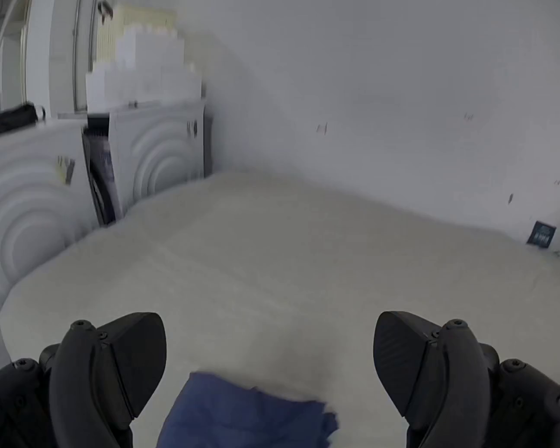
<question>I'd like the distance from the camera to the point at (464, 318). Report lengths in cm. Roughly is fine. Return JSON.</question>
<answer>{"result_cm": 47}</answer>
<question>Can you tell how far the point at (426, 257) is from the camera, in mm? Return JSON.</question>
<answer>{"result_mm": 685}</answer>
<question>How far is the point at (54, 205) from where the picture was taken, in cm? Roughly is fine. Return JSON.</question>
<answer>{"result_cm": 54}</answer>
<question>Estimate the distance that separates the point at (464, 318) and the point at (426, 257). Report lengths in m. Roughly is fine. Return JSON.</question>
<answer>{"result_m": 0.25}</answer>
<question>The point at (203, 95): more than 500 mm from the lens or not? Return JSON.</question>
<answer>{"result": true}</answer>
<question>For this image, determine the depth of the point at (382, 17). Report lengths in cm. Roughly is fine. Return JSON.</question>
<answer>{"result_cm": 71}</answer>
